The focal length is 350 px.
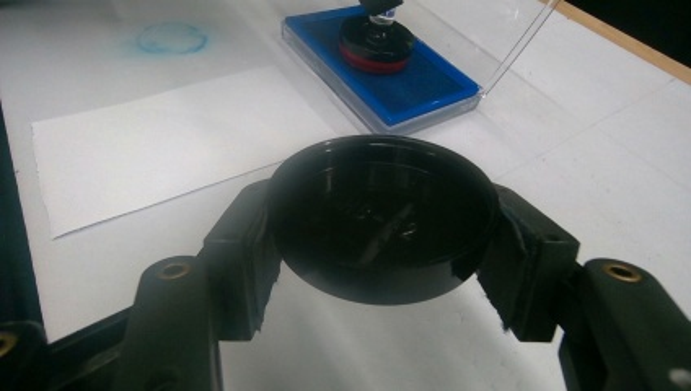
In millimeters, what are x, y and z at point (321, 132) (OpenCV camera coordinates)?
(-14, -39, 218)

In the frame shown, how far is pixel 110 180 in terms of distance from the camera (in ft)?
0.580

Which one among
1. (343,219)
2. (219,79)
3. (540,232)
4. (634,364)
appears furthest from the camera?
(219,79)

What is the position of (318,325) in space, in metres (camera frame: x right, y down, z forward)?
(-0.011, 0.053, 0.147)

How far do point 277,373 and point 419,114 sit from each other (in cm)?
16.4

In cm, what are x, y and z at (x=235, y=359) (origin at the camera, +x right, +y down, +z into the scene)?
(-4.1, 6.2, 13.5)

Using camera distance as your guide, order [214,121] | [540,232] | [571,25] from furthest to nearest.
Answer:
[571,25], [214,121], [540,232]

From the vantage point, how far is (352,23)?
0.248 metres

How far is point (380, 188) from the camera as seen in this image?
9.5cm

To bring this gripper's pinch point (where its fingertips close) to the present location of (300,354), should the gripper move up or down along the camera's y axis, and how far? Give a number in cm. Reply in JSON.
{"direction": "down", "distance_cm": 5.4}

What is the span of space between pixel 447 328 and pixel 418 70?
0.175 meters

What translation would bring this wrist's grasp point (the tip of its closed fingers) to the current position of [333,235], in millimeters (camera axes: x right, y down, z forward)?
(-12, 1, -27)

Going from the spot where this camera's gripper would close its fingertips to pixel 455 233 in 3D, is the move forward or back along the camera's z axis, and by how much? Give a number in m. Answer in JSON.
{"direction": "back", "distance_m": 0.030}

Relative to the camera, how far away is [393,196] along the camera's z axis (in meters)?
0.094

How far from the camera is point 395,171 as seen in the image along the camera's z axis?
97mm

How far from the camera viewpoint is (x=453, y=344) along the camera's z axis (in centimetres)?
14.9

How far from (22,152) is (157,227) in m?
0.089

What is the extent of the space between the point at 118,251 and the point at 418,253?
13.8 centimetres

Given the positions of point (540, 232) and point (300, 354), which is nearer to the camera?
point (540, 232)

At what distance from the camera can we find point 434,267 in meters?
0.067

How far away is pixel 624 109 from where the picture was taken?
0.285 m

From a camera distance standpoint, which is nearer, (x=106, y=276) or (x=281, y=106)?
(x=106, y=276)

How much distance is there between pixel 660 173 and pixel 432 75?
17.0cm

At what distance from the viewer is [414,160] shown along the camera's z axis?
0.320 feet

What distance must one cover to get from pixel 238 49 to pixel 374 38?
0.333ft

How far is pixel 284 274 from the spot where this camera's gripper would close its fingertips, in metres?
0.064

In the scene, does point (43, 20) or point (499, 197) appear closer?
point (499, 197)
